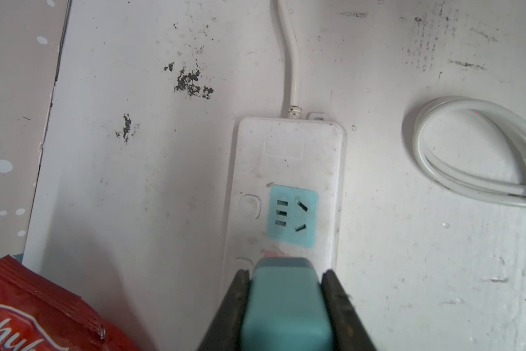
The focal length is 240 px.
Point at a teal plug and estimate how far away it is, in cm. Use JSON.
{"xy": [285, 333], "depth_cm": 6.5}
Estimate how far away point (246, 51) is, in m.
0.223
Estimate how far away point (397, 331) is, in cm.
16.3
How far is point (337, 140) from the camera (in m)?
0.158
